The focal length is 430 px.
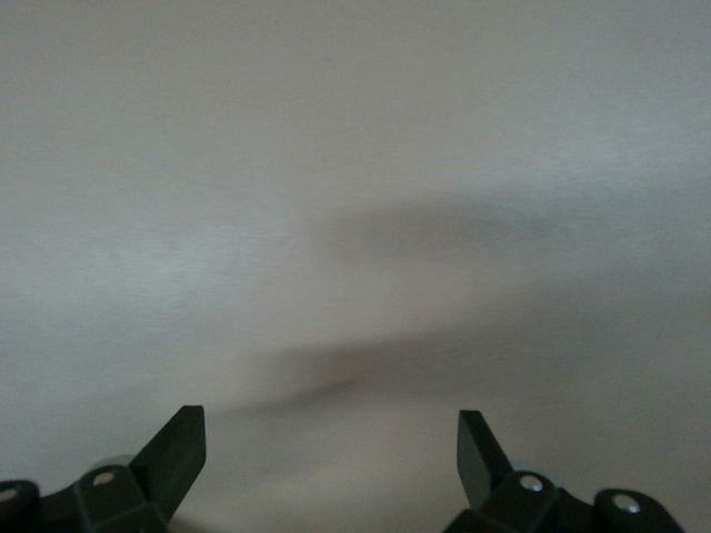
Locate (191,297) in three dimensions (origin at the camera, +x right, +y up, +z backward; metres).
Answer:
(-0.086, -0.013, -0.221)

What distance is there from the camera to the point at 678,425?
234mm

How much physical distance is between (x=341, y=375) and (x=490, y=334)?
0.267 ft

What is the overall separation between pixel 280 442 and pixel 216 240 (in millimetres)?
111

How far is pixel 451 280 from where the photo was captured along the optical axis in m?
0.225

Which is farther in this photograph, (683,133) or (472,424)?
(683,133)

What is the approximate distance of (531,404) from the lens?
23.0 cm

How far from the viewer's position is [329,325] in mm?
224

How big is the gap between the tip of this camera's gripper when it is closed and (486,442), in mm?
63

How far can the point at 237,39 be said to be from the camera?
214 mm

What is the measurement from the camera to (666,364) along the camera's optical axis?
0.231 meters

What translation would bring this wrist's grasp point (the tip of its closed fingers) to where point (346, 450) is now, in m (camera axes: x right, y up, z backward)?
(0.003, -0.033, -0.064)

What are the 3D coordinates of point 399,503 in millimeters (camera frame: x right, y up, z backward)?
(22, -125, -231)

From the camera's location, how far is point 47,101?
0.213m

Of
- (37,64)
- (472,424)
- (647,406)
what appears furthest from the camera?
(647,406)

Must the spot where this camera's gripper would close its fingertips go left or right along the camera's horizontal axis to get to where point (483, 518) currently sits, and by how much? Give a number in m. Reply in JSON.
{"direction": "right", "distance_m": 0.035}

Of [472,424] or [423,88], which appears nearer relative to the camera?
[472,424]

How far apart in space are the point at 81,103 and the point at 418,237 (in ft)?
0.597

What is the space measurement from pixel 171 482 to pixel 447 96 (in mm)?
204

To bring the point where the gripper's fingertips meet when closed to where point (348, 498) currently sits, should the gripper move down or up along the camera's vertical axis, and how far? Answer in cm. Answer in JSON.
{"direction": "down", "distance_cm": 6.0}

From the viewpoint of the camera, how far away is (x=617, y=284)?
0.228 meters

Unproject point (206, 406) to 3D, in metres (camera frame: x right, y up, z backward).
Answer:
(-0.080, -0.071, -0.225)

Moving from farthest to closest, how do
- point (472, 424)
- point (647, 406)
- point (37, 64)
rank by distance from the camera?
point (647, 406) > point (37, 64) > point (472, 424)

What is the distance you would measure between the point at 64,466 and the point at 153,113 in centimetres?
18.9

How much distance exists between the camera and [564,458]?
0.233 meters

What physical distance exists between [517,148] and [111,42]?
0.693 ft

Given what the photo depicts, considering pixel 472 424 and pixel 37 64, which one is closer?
pixel 472 424
